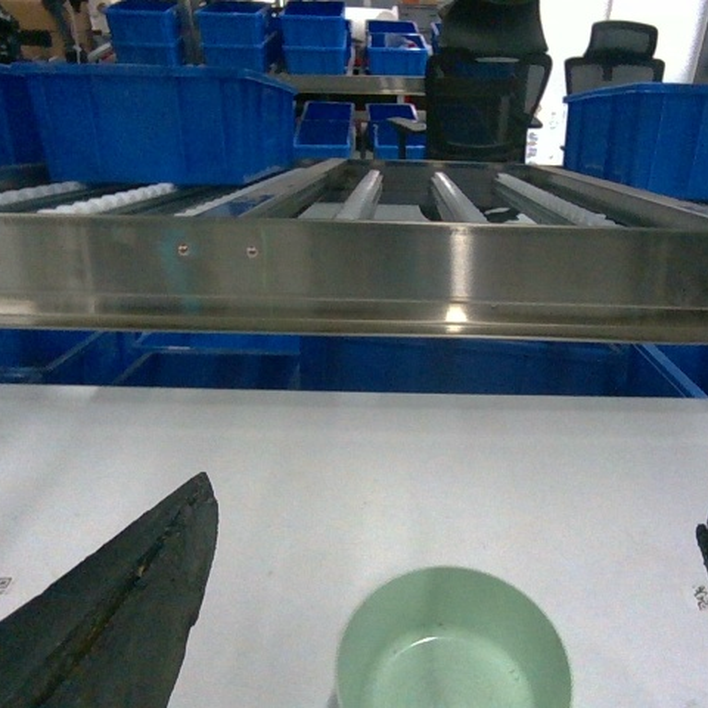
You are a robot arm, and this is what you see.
What's the spacing between the jaw tips and the green bowl at (452,661)? I need it in meters. Tell me briefly.
Roughly 0.286 metres.
